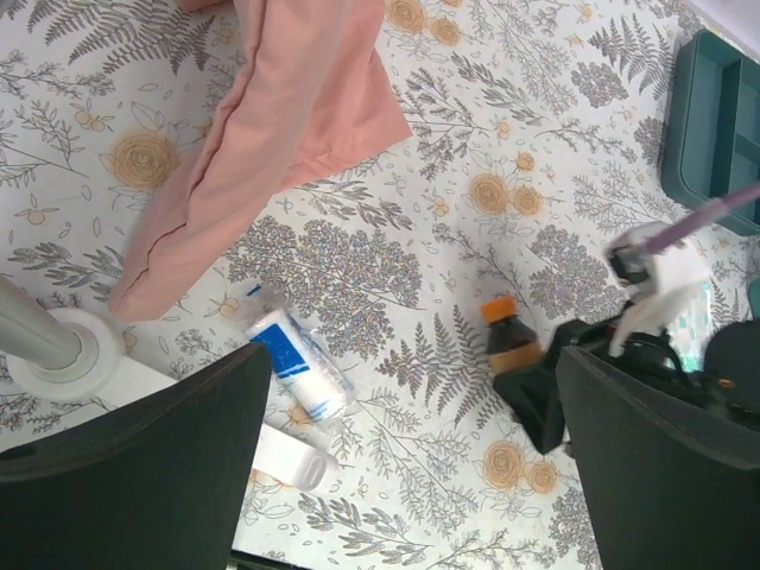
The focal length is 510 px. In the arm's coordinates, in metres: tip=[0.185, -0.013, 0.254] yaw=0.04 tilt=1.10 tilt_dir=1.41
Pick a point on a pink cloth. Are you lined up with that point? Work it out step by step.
Pink cloth: at (317, 59)
Where the gripper would land, going straight down: (302, 374)
Error right in the image ≈ -0.027 m (as if seen from straight overhead; perspective puts the point's pixel right of the landing spot)
Error up in the image ≈ 0.114 m
Image right, in the arm's axes = (cos(yaw), sin(yaw)) = (cos(0.04), sin(0.04)) = (0.999, 0.040)
Image up, in the arm's axes = (-sin(yaw), cos(yaw)) = (-0.040, 0.999)
Move = error right × image right + error up × image up = -0.027 × (0.999, 0.040) + 0.114 × (-0.040, 0.999) = (-0.032, 0.113) m
Target = tip + move = (0.185, -0.013) + (-0.032, 0.113) = (0.153, 0.100) m
Length of the move = √((-0.032)² + 0.113²) = 0.117 m
Lined up (within 0.02 m)? 0.117 ≥ 0.02, so no
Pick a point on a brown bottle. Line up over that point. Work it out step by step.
Brown bottle: at (513, 344)
Where the gripper would land, going straight down: (302, 374)
Error right in the image ≈ 0.161 m
Error up in the image ≈ 0.026 m
Image right, in the arm's axes = (cos(yaw), sin(yaw)) = (cos(0.04), sin(0.04)) = (0.999, 0.040)
Image up, in the arm's axes = (-sin(yaw), cos(yaw)) = (-0.040, 0.999)
Move = error right × image right + error up × image up = 0.161 × (0.999, 0.040) + 0.026 × (-0.040, 0.999) = (0.160, 0.032) m
Target = tip + move = (0.185, -0.013) + (0.160, 0.032) = (0.345, 0.019) m
Length of the move = √(0.160² + 0.032²) = 0.163 m
Already lined up (within 0.02 m)? 0.163 ≥ 0.02, so no
